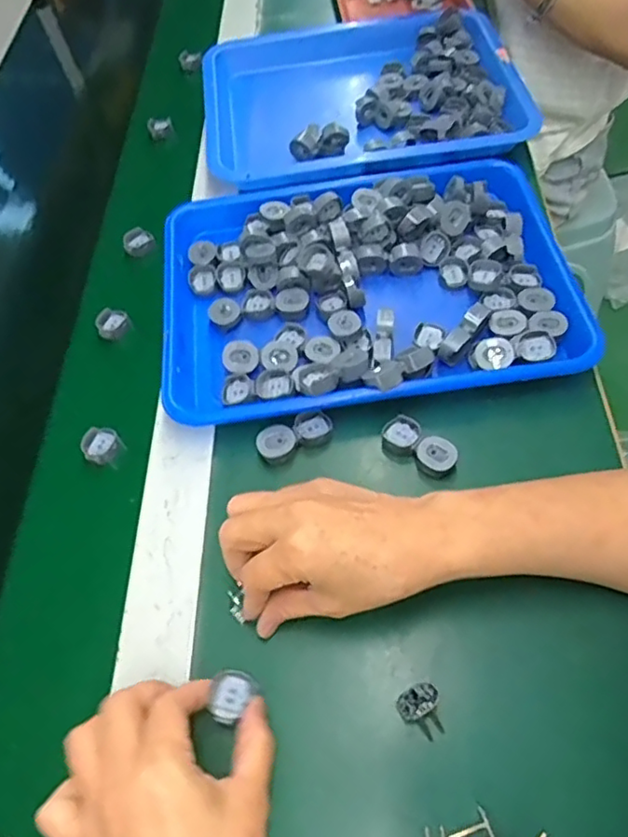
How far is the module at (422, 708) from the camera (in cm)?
35.4
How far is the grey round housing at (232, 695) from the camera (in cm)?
35.8
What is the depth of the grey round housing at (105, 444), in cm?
48.3
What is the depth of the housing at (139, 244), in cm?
59.9
